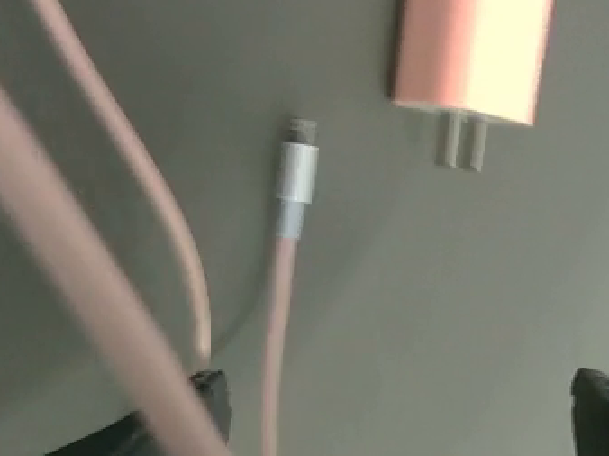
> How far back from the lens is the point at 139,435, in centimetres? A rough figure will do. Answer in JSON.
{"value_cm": 11}
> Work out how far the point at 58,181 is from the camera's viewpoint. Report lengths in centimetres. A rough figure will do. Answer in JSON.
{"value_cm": 15}
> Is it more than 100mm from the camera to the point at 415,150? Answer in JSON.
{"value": true}
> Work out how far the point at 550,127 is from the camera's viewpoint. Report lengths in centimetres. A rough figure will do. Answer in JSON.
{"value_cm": 26}
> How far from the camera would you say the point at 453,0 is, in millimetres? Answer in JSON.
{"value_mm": 183}
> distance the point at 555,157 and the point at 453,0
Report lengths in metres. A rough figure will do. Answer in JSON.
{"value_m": 0.10}
